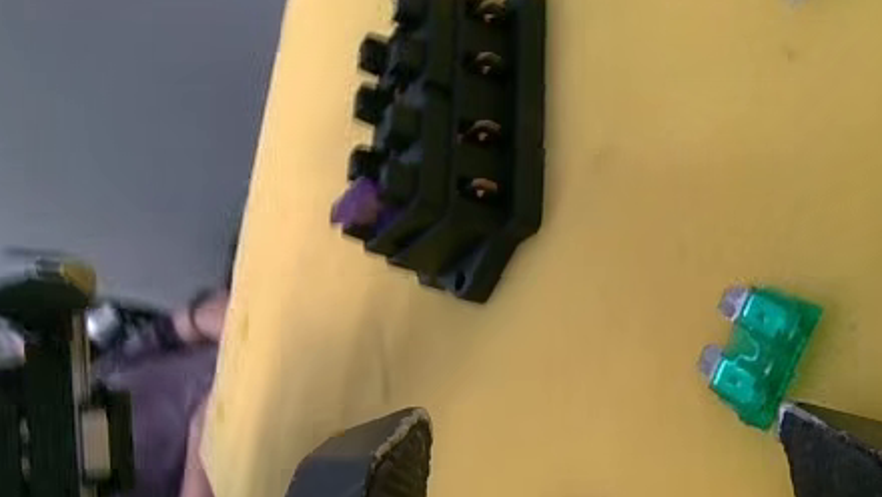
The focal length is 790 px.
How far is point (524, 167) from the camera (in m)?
0.185
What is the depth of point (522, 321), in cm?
18.5
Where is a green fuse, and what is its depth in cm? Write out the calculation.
Position in the image: (748, 373)
Opposite edges: (729, 404), (778, 290)
Size in the image = √((778 − 729)² + (404 − 290)²) = 124 px
Real size ≈ 1.8 cm
Distance = focal length × real size / size in the image = 790 × 1.8 / 124 = 11.5 cm
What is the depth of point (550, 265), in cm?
18.0
